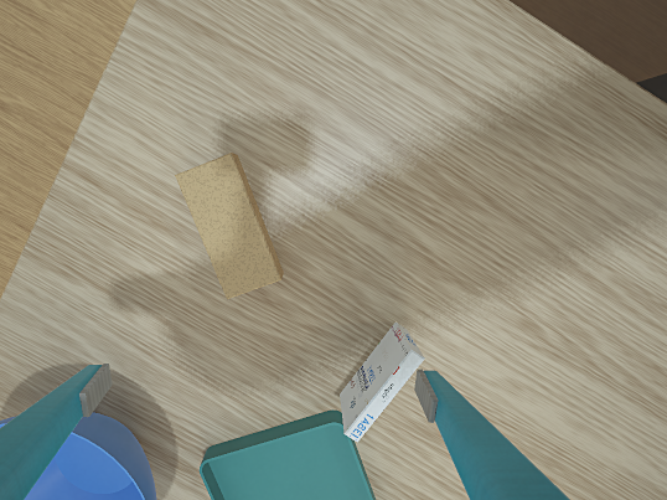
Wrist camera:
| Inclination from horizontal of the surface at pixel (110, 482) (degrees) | 0° |
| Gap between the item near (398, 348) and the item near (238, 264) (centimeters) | 8 centimetres |
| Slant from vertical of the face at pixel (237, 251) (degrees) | 90° |
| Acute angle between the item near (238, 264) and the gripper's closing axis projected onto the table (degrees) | 68° |
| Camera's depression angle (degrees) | 80° |
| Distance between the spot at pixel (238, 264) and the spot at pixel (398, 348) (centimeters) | 10 centimetres |
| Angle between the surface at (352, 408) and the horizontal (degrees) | 90° |
